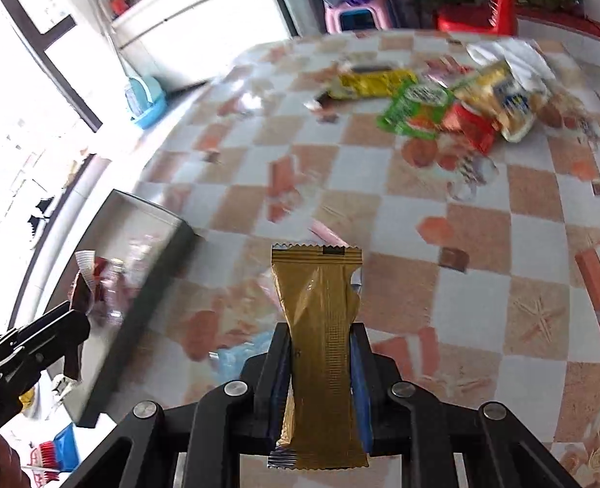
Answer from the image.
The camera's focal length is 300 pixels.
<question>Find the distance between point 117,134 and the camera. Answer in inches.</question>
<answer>About 70.6 inches.</answer>
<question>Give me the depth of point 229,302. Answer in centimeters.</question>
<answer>About 28.4 centimeters.</answer>
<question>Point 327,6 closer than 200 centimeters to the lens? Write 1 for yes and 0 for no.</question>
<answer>1</answer>
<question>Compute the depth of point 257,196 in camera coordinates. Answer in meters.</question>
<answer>About 0.342 meters.</answer>
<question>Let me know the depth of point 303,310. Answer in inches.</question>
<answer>About 4.5 inches.</answer>
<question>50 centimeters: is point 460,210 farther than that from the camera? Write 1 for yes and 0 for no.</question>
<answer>0</answer>
